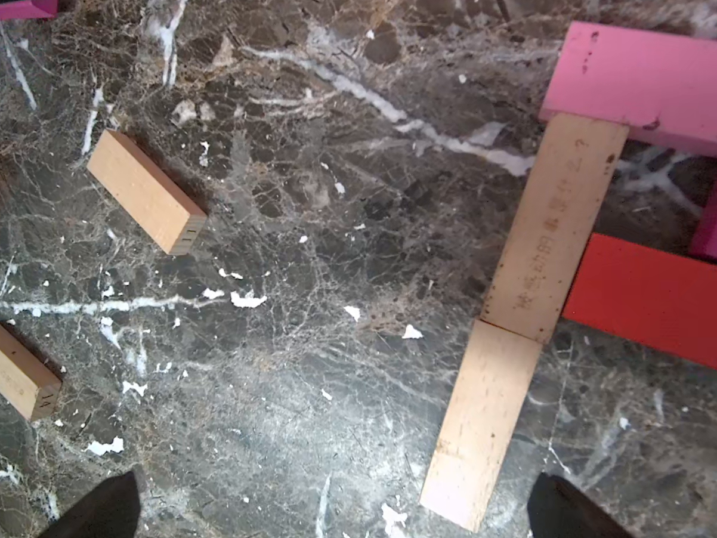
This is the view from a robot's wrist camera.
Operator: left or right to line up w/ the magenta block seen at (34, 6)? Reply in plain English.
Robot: Left!
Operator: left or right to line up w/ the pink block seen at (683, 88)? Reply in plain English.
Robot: Right!
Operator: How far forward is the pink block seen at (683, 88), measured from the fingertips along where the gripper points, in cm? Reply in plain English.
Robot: The pink block seen at (683, 88) is 7.8 centimeters ahead.
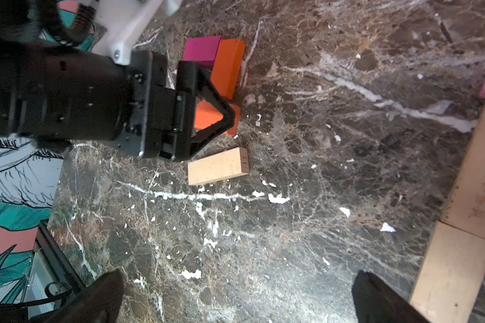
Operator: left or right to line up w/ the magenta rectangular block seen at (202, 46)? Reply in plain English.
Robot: Left!
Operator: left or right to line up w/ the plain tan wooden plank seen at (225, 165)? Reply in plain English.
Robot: Left!
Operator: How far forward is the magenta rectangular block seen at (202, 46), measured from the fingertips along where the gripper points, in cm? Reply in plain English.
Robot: The magenta rectangular block seen at (202, 46) is 25.0 centimeters ahead.
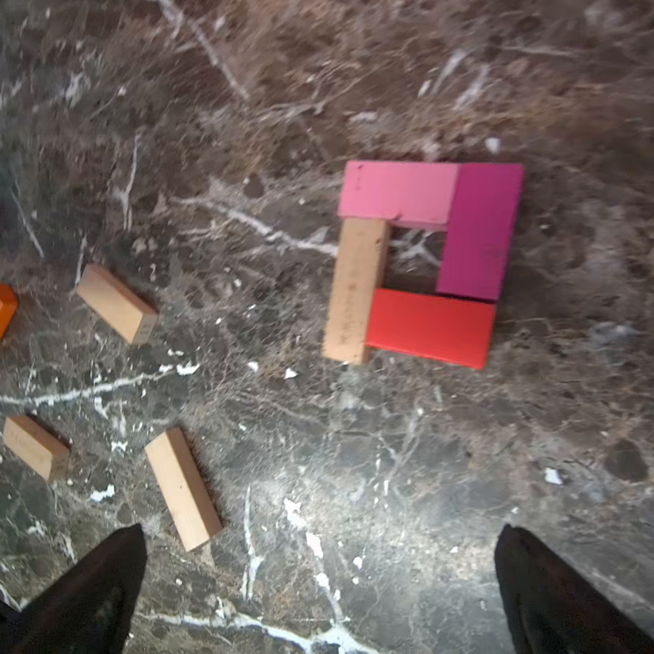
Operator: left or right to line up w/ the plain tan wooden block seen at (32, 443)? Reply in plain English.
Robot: Left!
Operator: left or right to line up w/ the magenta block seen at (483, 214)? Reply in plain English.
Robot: Right!
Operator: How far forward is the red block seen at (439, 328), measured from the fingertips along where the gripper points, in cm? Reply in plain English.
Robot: The red block seen at (439, 328) is 10.6 centimeters ahead.
